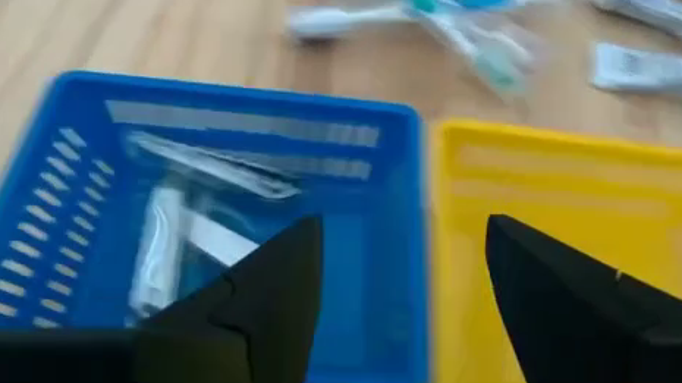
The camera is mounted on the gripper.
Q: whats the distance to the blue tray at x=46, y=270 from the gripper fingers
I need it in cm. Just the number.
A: 14.9
